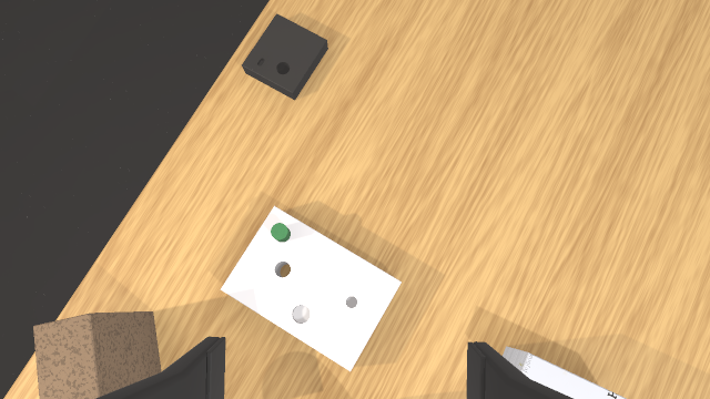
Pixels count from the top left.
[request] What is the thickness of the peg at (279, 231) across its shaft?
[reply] 15 mm.
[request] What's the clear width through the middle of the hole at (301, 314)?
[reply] 16 mm.
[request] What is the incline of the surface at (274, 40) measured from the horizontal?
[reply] 0°.
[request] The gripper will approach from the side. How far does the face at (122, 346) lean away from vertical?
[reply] 0°.
